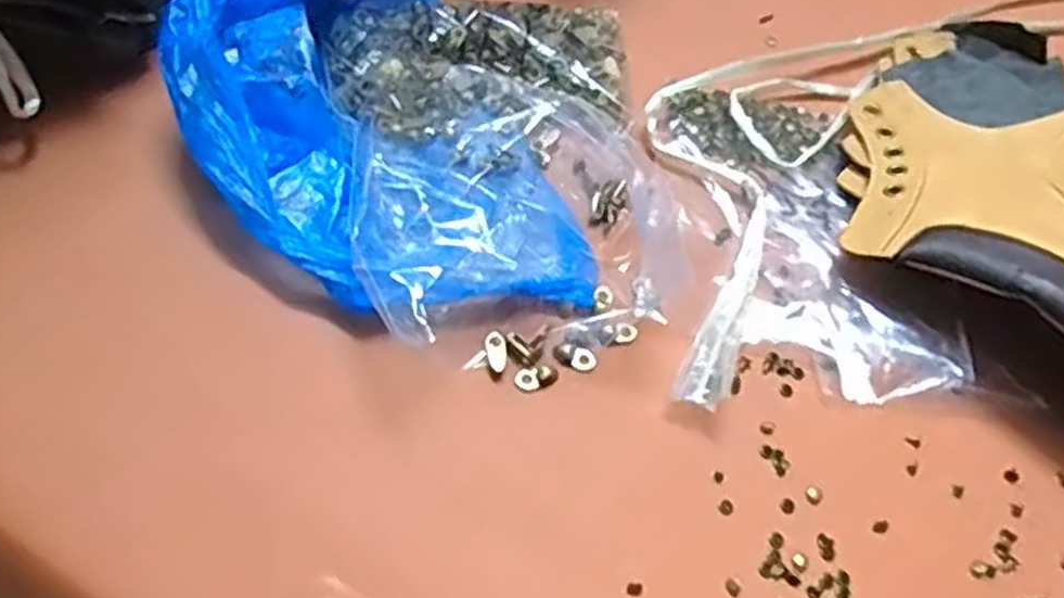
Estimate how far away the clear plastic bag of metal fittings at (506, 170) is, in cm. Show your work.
Endpoints: (349, 209), (680, 209)
Physical size ≈ 16.3 cm
Size in pixels = 680 - 349 = 331 px
Focal length ≈ 840 px
Depth = focal length · physical size / size in pixels = 840 · 16.3 / 331 = 41.4 cm
